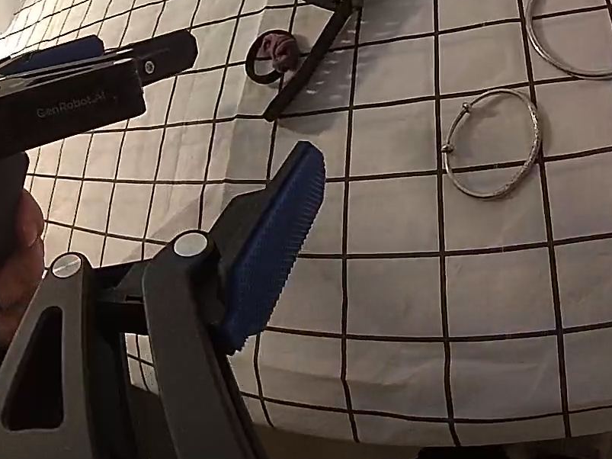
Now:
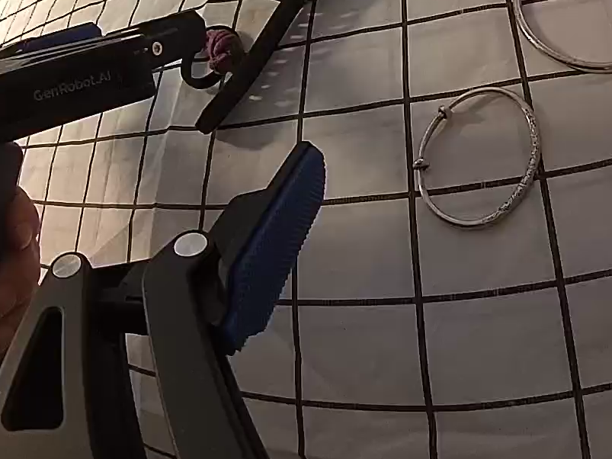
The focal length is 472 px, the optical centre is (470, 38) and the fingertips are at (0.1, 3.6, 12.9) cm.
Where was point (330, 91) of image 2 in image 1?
[375, 88]
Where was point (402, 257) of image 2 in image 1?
[430, 220]
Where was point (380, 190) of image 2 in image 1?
[415, 168]
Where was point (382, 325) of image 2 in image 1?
[412, 273]
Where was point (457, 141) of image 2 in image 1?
[476, 131]
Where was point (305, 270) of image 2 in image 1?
[353, 229]
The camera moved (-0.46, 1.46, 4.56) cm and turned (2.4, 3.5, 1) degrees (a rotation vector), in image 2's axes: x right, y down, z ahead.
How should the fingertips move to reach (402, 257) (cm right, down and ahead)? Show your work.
In image 1: (430, 220)
Lens distortion: too large to triangulate
Depth ≈ 14.9 cm
Right of the camera ≈ -2.3 cm
Down from the camera ≈ 7.6 cm
From the fingertips = (right, down, depth) - fingertips = (-2.3, 7.6, 14.9) - (0.1, 3.6, 12.9) = (-2.4, 4.0, 2.0) cm
Between the fingers? no
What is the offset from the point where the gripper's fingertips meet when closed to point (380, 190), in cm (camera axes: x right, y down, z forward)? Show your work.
In image 1: (415, 168)
Lens distortion: small
With the camera's turn undone = (415, 168) rotated by (-2.4, -3.5, -1) degrees = (387, 192)
Shift in x = 387 - 380 = 7 px, too small to triangulate
Depth ≈ 16.5 cm
Right of the camera ≈ -3.3 cm
Down from the camera ≈ 5.6 cm
From the fingertips = (right, down, depth) - fingertips = (-3.3, 5.6, 16.5) - (0.1, 3.6, 12.9) = (-3.4, 2.0, 3.6) cm
Between the fingers? no
